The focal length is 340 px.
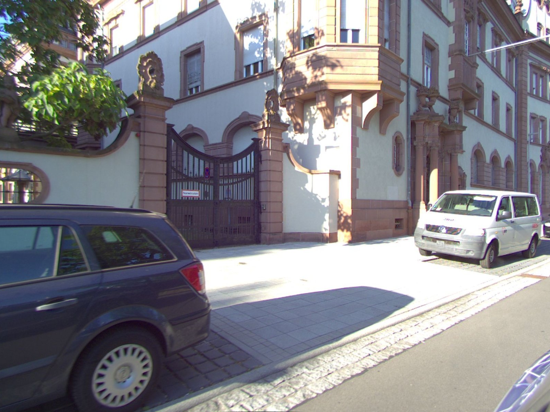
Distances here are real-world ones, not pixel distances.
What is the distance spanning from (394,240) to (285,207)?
14.5ft

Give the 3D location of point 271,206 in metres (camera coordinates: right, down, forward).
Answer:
(-0.14, 0.00, 11.50)

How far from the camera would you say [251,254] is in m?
9.79

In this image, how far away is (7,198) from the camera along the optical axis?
6783mm

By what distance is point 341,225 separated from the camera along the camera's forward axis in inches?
484

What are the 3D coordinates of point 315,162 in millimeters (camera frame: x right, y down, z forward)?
(1513, -1599, 13027)

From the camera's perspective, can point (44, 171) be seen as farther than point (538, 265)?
No

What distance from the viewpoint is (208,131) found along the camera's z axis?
54.7 ft

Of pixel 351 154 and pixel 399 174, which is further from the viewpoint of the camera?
pixel 399 174

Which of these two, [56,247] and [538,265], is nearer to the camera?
[56,247]

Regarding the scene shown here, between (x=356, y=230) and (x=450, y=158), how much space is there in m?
9.02

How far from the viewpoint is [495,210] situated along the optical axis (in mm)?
8963

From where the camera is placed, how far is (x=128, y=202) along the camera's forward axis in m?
8.49

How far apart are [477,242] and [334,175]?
5.03 m

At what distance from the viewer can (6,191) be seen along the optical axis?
6864 mm

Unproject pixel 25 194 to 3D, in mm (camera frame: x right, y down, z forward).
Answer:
(-5335, -226, 7098)

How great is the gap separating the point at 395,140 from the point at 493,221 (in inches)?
272

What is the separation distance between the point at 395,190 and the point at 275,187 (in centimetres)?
574

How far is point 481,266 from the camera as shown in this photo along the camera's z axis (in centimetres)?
900

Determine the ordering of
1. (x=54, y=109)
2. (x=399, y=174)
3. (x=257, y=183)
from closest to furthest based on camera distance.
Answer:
1. (x=54, y=109)
2. (x=257, y=183)
3. (x=399, y=174)

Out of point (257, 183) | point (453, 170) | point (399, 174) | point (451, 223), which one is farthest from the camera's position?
point (453, 170)

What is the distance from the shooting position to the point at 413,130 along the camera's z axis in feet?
52.2

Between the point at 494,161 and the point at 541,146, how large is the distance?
9.09m
